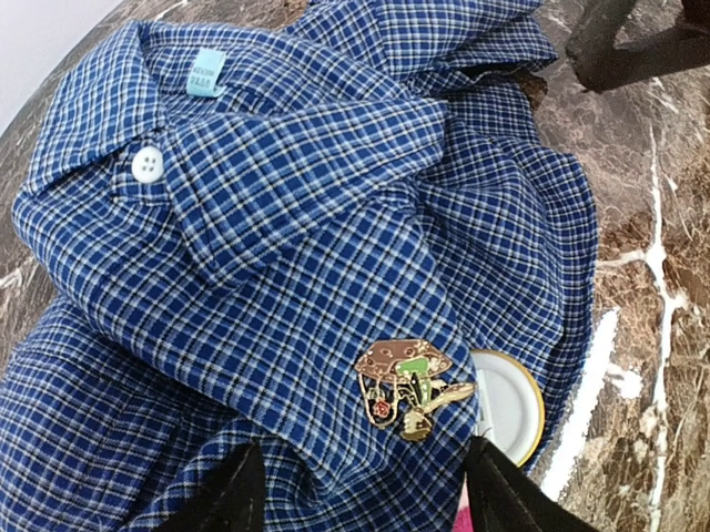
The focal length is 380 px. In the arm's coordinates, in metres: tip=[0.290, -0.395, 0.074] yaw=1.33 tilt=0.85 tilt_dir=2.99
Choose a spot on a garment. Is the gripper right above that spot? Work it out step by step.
Garment: at (366, 193)
Where the gripper would land: (373, 451)
Gap right in the image: about 0.006 m
Gap up in the image: about 0.078 m
Image right, in the arm's axes = (cos(yaw), sin(yaw)) = (cos(1.33), sin(1.33)) = (0.238, 0.971)
Image up, in the arm's axes = (-sin(yaw), cos(yaw)) = (-0.971, 0.238)
Move = gap right * image right + gap up * image up = 0.006 * (0.238, 0.971) + 0.078 * (-0.971, 0.238) = (-0.074, 0.024) m
Goal = tip + move = (0.290, -0.395) + (-0.074, 0.024) = (0.216, -0.371) m
Length of the move = sqrt((-0.074)^2 + 0.024^2) = 0.078 m
Lined up (within 0.02 m)? 0.078 >= 0.02, so no
